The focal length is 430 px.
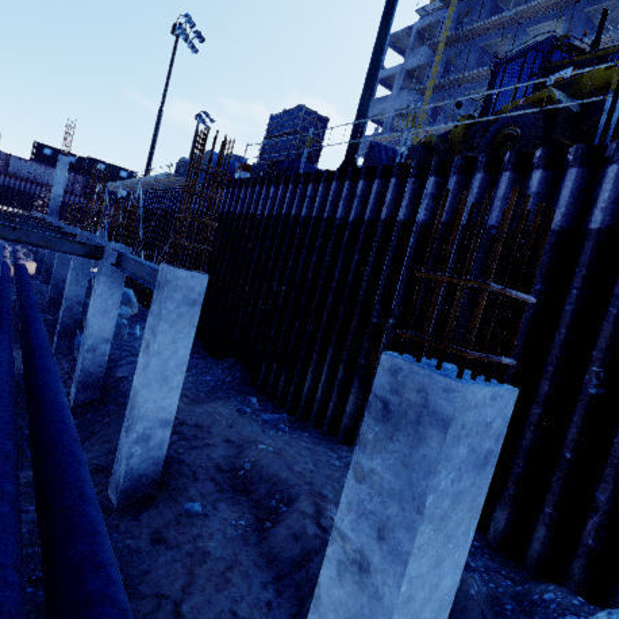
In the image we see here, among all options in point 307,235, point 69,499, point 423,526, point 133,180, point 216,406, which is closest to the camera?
point 423,526

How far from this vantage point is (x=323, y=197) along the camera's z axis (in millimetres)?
11289

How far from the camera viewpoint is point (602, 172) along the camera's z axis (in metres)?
6.41

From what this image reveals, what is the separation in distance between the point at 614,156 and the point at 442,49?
125ft

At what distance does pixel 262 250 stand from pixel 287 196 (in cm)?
185

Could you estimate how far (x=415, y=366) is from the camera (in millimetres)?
2714

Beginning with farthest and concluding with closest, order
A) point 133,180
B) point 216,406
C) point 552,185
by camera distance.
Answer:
point 133,180 → point 216,406 → point 552,185

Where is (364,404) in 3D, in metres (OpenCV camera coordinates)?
(1.10, 1.98, 9.15)

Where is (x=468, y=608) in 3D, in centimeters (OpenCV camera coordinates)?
(167, 320, 480)

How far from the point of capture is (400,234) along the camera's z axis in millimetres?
8994

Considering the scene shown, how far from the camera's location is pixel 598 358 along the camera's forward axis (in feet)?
19.6

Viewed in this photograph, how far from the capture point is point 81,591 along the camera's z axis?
3.69m

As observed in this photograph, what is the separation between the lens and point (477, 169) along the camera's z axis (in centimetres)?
782

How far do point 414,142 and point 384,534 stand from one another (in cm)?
3979

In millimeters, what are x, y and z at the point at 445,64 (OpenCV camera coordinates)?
(12102, -22243, 40334)

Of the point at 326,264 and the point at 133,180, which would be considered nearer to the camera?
the point at 326,264

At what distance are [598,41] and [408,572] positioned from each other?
39.8ft

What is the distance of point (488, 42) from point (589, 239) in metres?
39.0

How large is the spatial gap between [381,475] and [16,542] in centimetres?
384

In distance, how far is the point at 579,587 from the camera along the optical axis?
18.9 feet

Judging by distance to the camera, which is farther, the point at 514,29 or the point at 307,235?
the point at 514,29

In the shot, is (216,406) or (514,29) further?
(514,29)

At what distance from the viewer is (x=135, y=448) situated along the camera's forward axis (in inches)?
261
